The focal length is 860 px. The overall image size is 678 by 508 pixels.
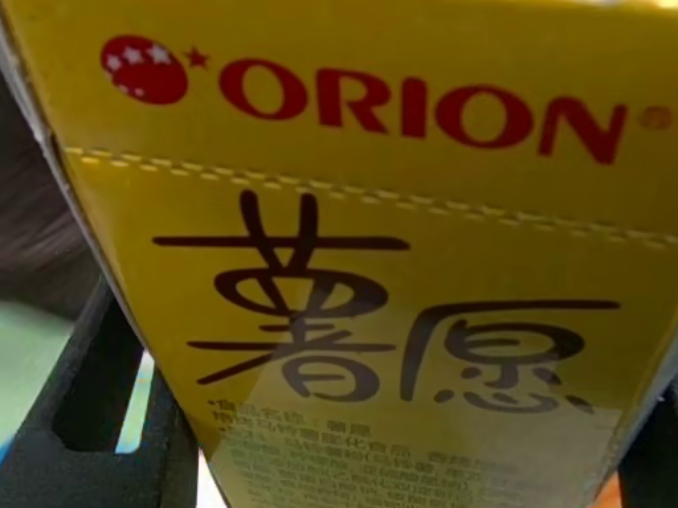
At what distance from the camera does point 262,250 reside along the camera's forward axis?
0.059m

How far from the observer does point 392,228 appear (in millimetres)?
54

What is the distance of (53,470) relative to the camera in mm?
76

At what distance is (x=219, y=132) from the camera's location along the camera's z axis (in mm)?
50
